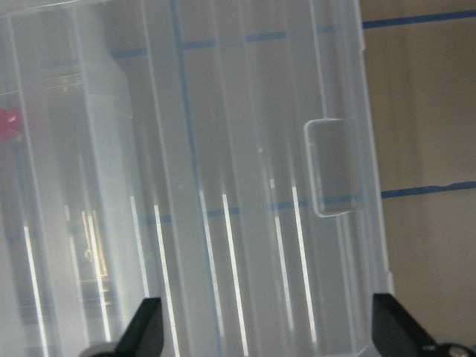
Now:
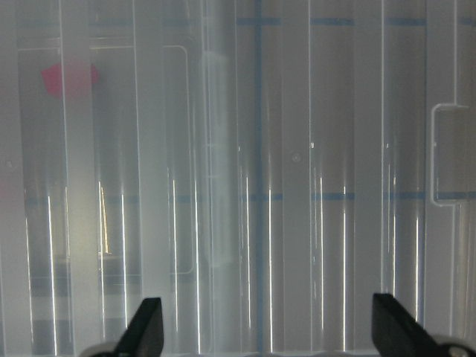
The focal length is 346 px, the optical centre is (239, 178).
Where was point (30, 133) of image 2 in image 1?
out of view
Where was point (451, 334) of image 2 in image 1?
hidden
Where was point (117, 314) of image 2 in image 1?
[99, 334]
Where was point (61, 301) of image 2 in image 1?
[48, 326]
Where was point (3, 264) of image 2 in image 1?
out of view
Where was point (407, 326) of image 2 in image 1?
on the gripper
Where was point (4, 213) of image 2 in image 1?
out of view
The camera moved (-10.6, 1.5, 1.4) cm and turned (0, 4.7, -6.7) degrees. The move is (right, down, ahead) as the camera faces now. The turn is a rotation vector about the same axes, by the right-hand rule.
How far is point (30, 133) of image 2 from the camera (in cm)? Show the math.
Match in image 1: out of view, so can't triangulate
Depth by eye ≈ 45.7 cm
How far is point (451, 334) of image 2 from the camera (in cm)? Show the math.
Match in image 1: hidden, so can't triangulate
Depth by eye ≈ 49.9 cm
